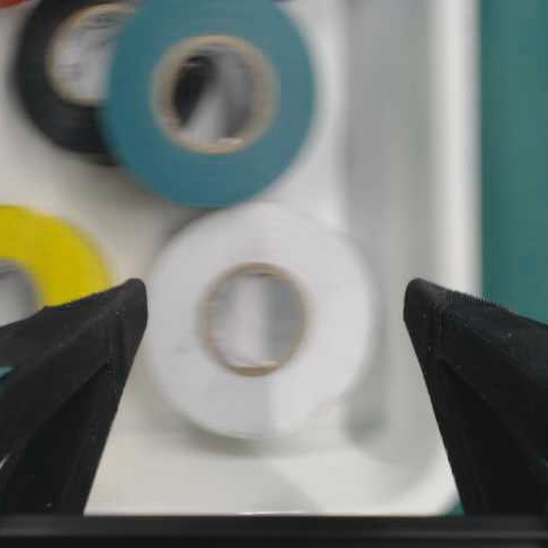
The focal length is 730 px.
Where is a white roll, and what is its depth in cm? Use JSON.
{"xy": [260, 299], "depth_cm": 24.8}
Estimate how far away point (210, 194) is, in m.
0.229
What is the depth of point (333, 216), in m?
0.246
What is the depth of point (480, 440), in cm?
13.1
